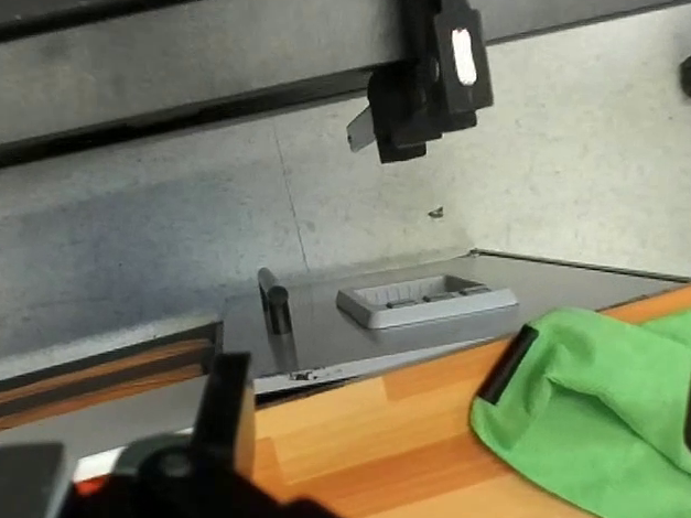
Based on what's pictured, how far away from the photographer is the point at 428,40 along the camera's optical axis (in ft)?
1.085

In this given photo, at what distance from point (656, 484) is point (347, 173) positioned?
662mm

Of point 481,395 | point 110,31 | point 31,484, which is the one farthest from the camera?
point 481,395

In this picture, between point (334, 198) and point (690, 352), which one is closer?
point (690, 352)

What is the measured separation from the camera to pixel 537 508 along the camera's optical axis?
46.5 cm

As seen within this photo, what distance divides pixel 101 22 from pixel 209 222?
70.7 centimetres

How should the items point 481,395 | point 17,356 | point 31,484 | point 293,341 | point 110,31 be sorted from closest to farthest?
point 31,484, point 110,31, point 481,395, point 293,341, point 17,356

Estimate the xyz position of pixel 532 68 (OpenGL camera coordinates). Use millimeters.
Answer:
(247, 251, -1083)

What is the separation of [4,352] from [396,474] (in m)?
0.706

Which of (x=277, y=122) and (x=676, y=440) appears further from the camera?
(x=277, y=122)

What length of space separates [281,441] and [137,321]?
2.021ft

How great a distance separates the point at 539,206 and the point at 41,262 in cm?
65.1

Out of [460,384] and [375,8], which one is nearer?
[375,8]

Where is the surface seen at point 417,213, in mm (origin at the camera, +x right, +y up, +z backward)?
(94, 60, -1072)

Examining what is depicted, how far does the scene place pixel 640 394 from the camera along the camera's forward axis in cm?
44.8

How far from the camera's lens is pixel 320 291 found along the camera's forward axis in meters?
0.898

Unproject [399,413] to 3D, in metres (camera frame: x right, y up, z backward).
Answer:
(0.031, -0.088, -0.456)

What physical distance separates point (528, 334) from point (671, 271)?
29.95 inches

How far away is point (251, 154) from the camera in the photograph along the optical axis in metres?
1.033

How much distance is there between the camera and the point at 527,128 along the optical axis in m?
1.088

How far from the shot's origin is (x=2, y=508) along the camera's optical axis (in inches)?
3.96

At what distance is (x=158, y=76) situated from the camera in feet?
1.097

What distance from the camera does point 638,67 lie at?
1.103m
